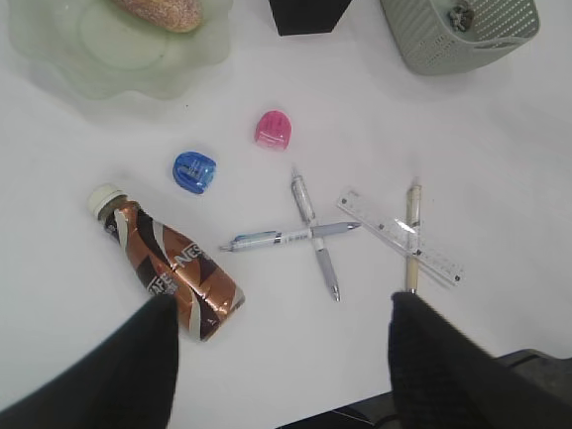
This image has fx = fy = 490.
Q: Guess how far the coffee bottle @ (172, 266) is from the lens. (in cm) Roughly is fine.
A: 41 cm
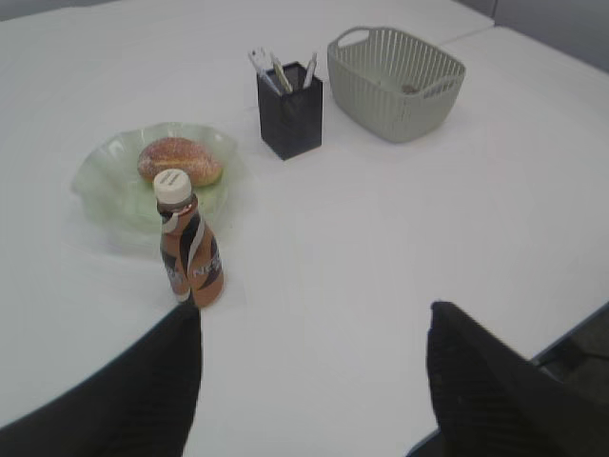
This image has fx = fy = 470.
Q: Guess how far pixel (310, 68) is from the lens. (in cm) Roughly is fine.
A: 66 cm
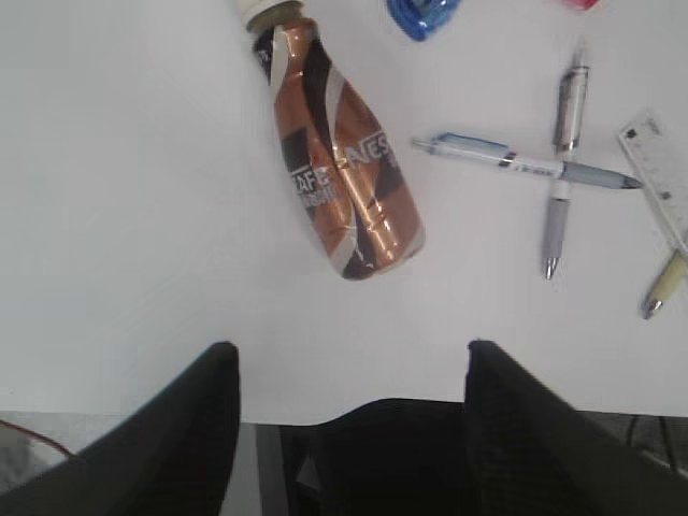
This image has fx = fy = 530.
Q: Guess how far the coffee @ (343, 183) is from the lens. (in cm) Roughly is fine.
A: 27 cm
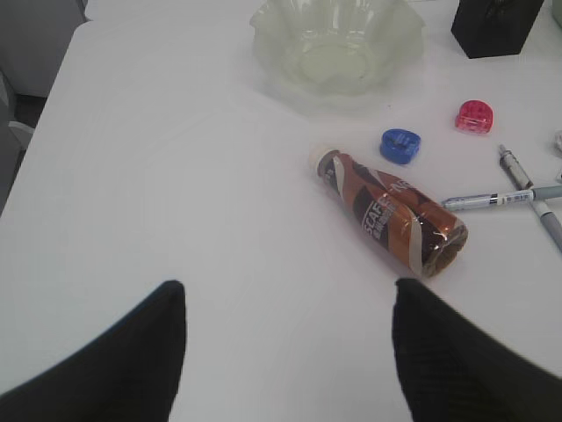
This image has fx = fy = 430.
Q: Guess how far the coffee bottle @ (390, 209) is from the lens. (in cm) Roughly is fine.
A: 37 cm
